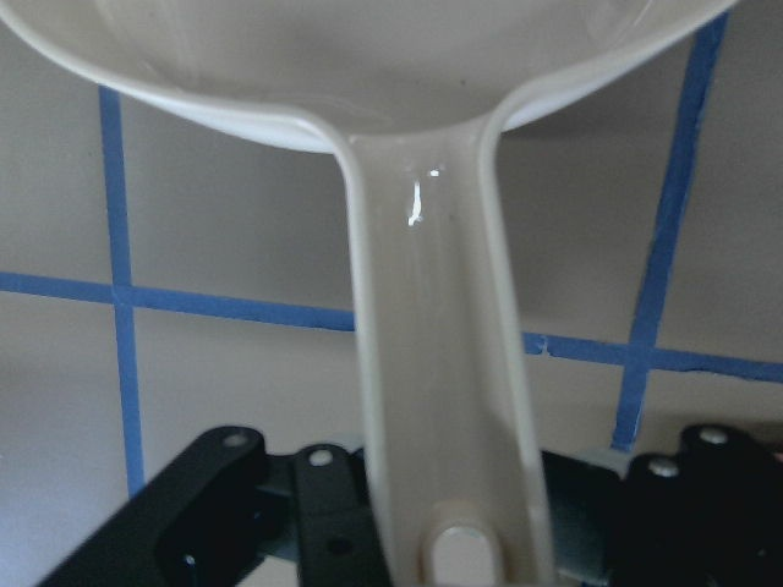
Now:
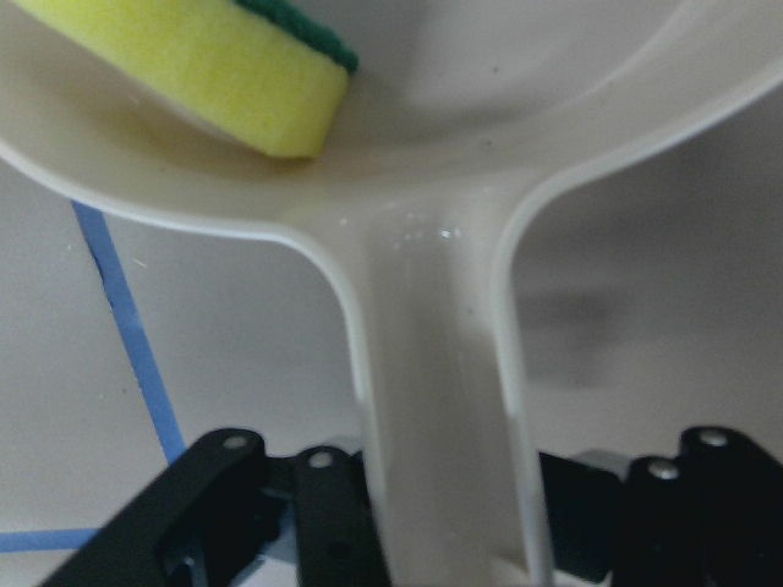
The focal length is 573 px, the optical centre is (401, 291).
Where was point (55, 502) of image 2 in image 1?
[16, 243]
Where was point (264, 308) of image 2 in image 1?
hidden
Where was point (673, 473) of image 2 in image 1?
on the gripper
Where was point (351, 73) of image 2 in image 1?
out of view
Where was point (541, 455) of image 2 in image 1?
on the gripper
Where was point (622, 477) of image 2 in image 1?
on the gripper
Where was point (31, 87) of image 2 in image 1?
out of view
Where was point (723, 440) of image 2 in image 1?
on the gripper
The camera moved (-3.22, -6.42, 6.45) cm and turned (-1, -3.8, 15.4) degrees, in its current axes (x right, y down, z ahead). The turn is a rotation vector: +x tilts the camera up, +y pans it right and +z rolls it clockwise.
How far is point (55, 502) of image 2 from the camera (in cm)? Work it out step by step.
Same point in image 1: (16, 243)
Lens distortion: small
Corrected for the turn = (16, 243) rotated by (1, 3.8, -15.4) degrees = (68, 330)
Disparity in y = 330 - 502 = -172 px
Pixels from centre = 330 - 291 = 39 px
Depth = (focal length * move down - pixels from centre * move ahead) / disparity = (573 * (-6.42) - 39 * 6.45) / (-172) = (-3678.66 - 251.55) / (-172) = -3930.21 / (-172) = 22.9 cm
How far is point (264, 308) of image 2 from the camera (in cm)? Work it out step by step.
Same point in image 1: hidden, so can't triangulate
Depth by eye ~ 19.2 cm
